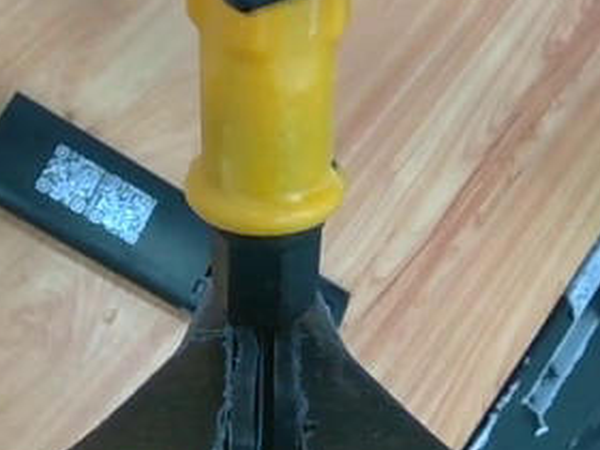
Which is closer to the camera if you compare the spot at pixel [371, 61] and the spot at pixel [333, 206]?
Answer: The spot at pixel [333, 206] is in front.
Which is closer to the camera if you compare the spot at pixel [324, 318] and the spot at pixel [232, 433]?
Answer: The spot at pixel [232, 433] is in front.
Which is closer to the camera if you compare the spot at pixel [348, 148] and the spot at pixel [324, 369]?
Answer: The spot at pixel [324, 369] is in front.
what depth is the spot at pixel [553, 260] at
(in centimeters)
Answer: Approximately 42.9 centimeters.
